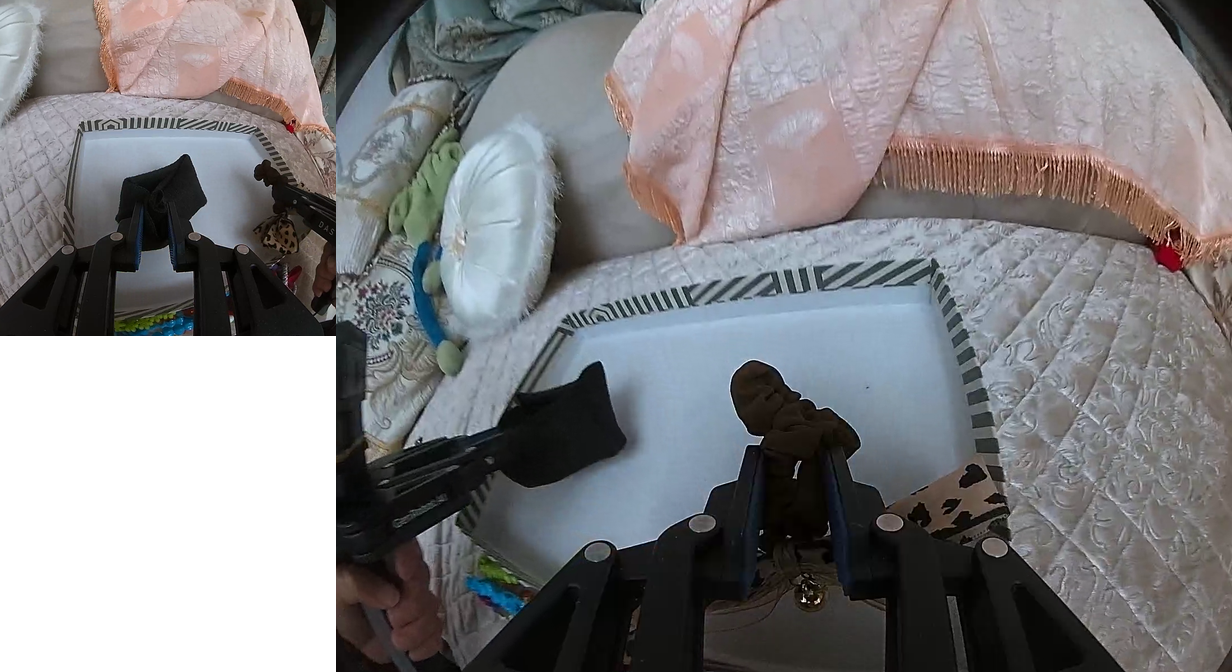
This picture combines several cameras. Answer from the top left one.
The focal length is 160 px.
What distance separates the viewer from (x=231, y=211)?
19.0 centimetres

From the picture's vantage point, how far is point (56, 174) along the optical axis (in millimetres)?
173

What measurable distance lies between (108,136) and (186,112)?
0.602ft

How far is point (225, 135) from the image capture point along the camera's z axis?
11.10 inches

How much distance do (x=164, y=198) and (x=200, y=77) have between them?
1.039 feet

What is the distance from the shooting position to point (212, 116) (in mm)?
338

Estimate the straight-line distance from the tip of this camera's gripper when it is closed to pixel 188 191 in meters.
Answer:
0.036

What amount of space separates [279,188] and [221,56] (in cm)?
30.4

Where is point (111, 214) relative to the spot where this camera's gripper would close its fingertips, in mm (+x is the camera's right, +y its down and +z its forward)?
(-47, 13, 26)

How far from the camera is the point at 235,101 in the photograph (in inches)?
15.45

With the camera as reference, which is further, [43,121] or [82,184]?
[43,121]

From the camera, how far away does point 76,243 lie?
0.125 metres

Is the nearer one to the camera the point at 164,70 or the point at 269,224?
the point at 269,224

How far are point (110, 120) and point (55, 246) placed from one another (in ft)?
0.570

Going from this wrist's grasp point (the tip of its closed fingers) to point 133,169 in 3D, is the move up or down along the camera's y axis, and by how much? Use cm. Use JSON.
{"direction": "up", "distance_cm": 3.4}

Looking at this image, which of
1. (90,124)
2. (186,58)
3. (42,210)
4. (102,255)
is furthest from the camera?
(186,58)

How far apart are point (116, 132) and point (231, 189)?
0.602ft

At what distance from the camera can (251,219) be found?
188 mm

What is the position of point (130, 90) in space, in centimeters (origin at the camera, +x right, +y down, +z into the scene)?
(-8.4, -18.0, 33.2)

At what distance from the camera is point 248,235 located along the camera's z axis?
172mm

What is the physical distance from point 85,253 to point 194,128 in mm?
233

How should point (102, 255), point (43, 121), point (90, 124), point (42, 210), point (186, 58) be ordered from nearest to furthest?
point (102, 255) < point (42, 210) < point (90, 124) < point (43, 121) < point (186, 58)

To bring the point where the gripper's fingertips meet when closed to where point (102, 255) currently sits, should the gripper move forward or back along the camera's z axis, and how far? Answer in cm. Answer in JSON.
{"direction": "back", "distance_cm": 6.9}

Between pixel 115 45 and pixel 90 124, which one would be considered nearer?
pixel 90 124

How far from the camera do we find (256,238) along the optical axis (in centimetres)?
17.1

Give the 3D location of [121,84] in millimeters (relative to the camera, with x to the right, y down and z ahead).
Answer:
(-102, -195, 321)

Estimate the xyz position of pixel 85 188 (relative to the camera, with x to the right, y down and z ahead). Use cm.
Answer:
(-9.5, 2.4, 16.7)
